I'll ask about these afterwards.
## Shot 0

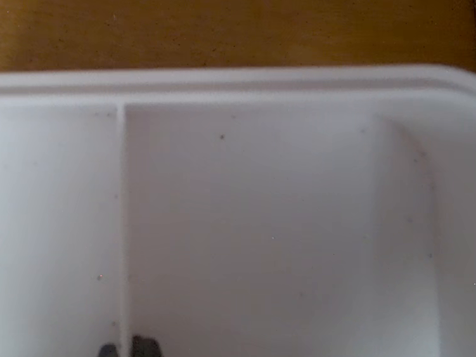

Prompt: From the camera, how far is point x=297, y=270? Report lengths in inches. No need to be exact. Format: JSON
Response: {"answer_in": 5}

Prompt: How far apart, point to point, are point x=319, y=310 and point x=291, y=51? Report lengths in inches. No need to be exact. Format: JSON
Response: {"answer_in": 6}

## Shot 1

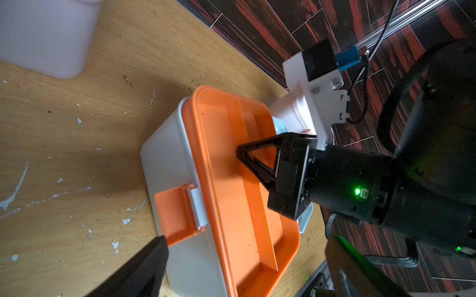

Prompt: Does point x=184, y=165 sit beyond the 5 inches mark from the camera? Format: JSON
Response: {"answer": true}

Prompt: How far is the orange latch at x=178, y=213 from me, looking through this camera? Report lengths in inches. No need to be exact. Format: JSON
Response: {"answer_in": 5}

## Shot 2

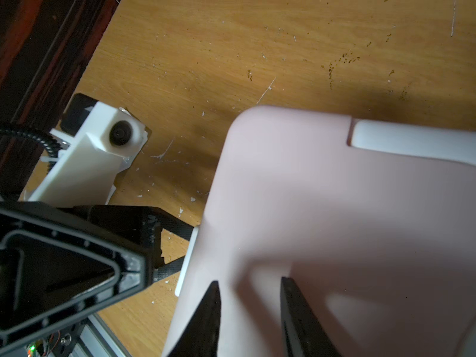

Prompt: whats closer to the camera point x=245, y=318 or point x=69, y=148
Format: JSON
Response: {"answer": "point x=245, y=318"}

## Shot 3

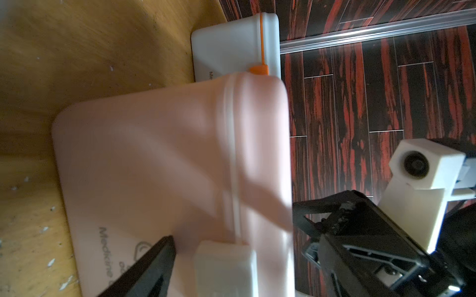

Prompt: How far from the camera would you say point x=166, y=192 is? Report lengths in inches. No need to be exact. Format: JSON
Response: {"answer_in": 4}

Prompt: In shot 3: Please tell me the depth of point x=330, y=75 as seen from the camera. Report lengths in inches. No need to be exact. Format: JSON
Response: {"answer_in": 26}

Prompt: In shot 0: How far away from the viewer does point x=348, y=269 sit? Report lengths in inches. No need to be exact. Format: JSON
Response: {"answer_in": 5}

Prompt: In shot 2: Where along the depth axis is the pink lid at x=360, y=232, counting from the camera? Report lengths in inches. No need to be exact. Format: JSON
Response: {"answer_in": 3}

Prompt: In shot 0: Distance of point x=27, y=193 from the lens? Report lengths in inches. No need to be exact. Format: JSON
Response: {"answer_in": 4}

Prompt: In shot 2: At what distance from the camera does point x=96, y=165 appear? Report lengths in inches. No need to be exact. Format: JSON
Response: {"answer_in": 5}

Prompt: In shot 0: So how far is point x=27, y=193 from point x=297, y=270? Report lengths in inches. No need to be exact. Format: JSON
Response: {"answer_in": 3}

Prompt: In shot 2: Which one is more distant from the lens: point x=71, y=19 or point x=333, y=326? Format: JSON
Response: {"answer": "point x=71, y=19"}

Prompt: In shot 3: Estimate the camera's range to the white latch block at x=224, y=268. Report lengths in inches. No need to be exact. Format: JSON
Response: {"answer_in": 3}

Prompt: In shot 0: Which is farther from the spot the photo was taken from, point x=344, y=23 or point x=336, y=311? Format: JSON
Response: {"answer": "point x=344, y=23"}

